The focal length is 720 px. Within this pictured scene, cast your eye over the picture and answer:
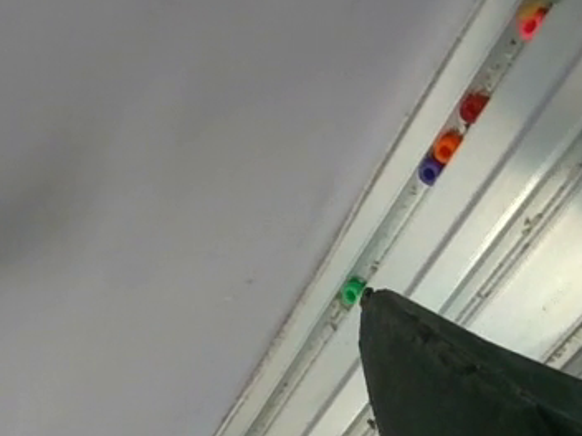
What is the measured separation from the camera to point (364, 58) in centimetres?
20.3

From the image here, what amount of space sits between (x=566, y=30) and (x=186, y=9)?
0.119m

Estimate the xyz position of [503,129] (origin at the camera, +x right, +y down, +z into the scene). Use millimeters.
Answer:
(61, -26, 225)

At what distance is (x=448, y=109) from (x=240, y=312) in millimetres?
101

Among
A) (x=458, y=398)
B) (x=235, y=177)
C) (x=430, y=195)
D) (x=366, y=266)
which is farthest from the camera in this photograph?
(x=366, y=266)

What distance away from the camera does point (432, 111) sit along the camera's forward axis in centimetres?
24.6

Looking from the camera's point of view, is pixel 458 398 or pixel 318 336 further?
pixel 318 336

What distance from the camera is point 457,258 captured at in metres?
0.228

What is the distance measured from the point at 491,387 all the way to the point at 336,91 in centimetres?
12.0

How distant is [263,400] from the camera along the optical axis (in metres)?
0.322

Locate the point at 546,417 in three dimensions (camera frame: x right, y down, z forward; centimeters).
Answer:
(2.8, 2.3, 8.8)

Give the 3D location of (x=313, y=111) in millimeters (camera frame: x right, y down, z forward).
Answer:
(5, -29, 201)

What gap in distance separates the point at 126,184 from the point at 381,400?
0.071 m

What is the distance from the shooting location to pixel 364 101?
22.0cm

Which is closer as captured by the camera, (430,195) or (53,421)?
(53,421)

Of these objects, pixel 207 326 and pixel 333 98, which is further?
pixel 207 326

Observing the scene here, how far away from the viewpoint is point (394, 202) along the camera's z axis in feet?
0.863

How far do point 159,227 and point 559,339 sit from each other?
106 millimetres

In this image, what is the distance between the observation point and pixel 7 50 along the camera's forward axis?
11.0 centimetres

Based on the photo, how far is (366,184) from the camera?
26.4 cm

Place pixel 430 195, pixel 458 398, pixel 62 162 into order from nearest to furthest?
pixel 458 398, pixel 62 162, pixel 430 195

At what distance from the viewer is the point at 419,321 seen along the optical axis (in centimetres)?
12.7

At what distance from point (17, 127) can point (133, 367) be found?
12.4cm
